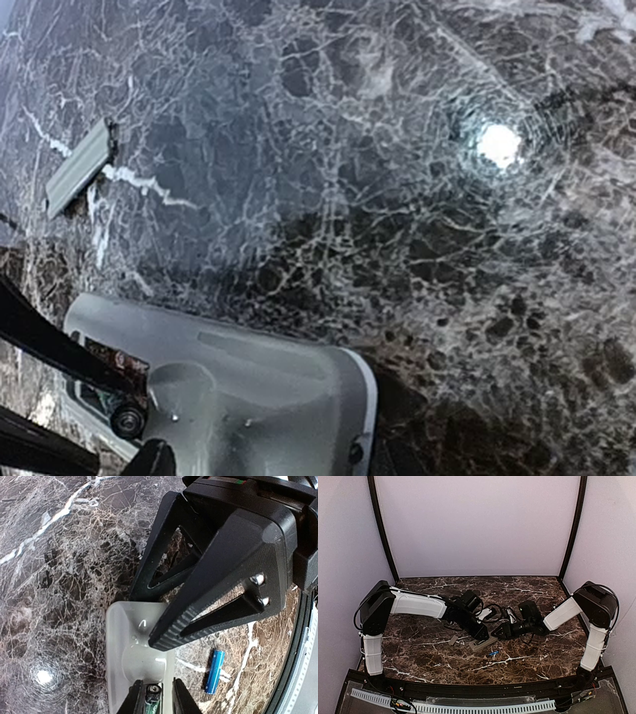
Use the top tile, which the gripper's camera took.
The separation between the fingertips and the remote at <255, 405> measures 1.3 cm.
